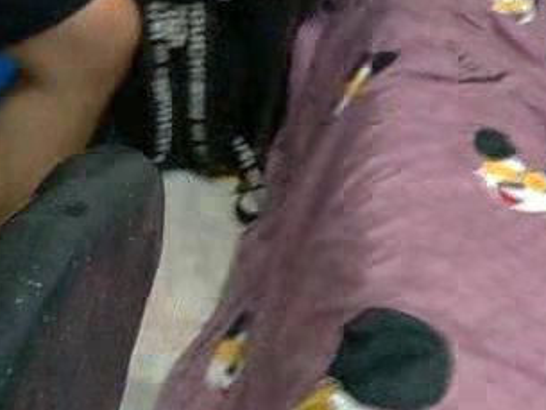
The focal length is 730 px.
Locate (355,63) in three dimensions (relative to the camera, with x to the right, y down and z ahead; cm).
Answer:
(11.3, -19.6, 99.0)

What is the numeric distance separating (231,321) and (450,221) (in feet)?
1.45

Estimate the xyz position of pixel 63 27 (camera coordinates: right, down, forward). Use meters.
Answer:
(-0.216, -0.185, 0.768)

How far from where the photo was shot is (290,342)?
26.22 inches

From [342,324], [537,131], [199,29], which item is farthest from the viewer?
[199,29]

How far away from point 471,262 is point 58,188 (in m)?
0.57

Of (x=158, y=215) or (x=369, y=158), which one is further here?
(x=369, y=158)

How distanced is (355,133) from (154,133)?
0.49 meters

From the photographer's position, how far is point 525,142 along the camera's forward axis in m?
0.80

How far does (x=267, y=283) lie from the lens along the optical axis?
92.0 cm

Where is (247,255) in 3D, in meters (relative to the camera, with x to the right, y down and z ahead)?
(-0.037, 0.075, 1.142)

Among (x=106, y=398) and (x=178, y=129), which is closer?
(x=106, y=398)

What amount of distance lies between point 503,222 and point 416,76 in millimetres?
275

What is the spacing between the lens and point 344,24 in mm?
1138

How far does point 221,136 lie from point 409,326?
757mm

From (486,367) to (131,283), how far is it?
1.571ft

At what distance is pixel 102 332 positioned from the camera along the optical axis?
82 millimetres

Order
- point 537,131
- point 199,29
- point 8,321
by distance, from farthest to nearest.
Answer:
point 199,29
point 537,131
point 8,321

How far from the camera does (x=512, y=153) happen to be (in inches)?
30.59

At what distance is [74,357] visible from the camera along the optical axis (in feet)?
0.24

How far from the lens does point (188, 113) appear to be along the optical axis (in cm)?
121.1

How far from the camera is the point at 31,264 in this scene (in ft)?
0.23

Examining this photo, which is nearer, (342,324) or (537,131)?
(342,324)
